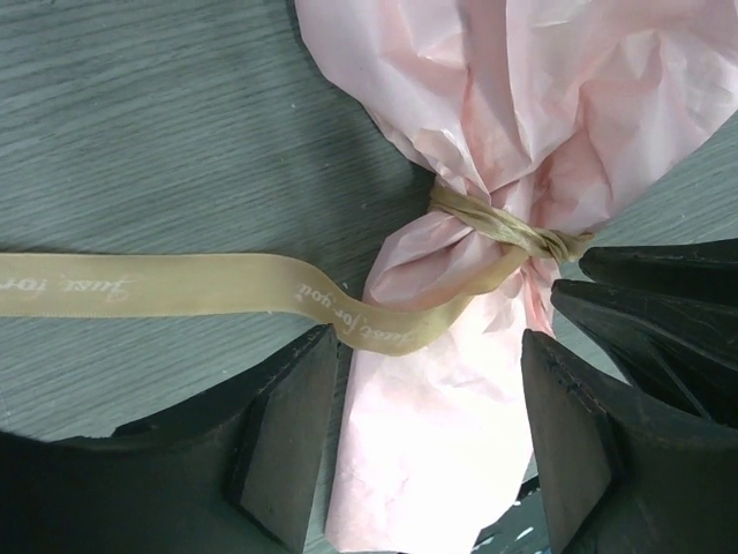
Pushing the knot at (556, 245) away from the tan ribbon at (2, 285): left or right, camera view?
A: left B: right
B
To start with the rightmost of the two items in the image, which should the arm pick up, the tan ribbon at (2, 285) or the knot at (556, 245)?
A: the tan ribbon B: the knot
B
